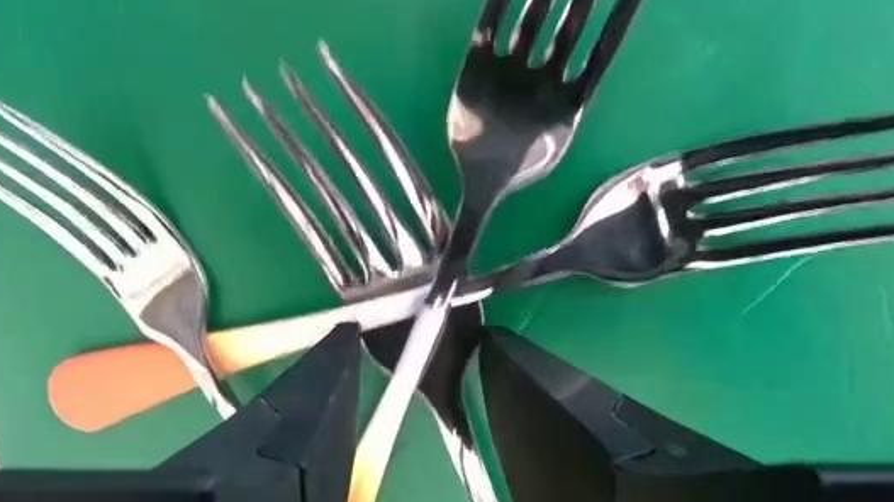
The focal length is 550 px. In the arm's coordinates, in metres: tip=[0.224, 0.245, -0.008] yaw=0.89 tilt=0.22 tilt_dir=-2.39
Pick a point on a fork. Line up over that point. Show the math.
Fork: at (121, 239)
Where the gripper would land: (434, 356)
Error right in the picture: about -0.057 m
Error up in the picture: about 0.024 m
Picture right, in the arm's axes = (cos(yaw), sin(yaw)) = (cos(0.89), sin(0.89)) = (0.629, 0.777)
Picture up, in the arm's axes = (-sin(yaw), cos(yaw)) = (-0.777, 0.629)
Move = error right * picture right + error up * picture up = -0.057 * (0.629, 0.777) + 0.024 * (-0.777, 0.629) = (-0.055, -0.029) m
New position = tip + move = (0.224, 0.245) + (-0.055, -0.029) = (0.169, 0.216) m
Distance to move = sqrt((-0.055)^2 + (-0.029)^2) = 0.062 m
Lined up before moving (within 0.02 m)? 0.062 >= 0.02, so no
